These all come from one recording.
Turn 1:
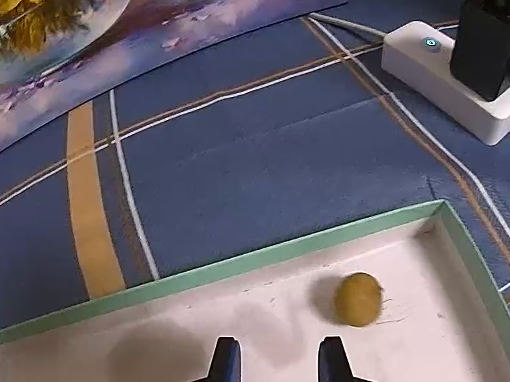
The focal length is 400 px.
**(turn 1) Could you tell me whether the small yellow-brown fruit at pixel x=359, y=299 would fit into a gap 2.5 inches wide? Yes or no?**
yes

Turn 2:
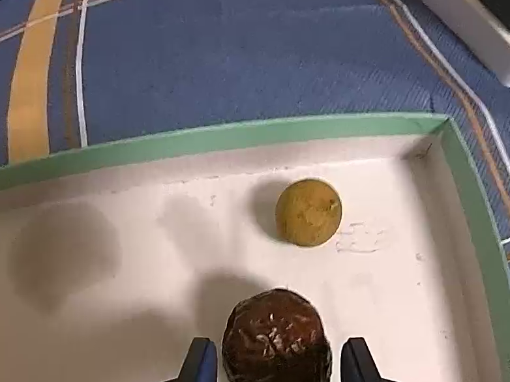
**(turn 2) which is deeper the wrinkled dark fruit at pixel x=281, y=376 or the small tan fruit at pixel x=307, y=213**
My answer is the small tan fruit.

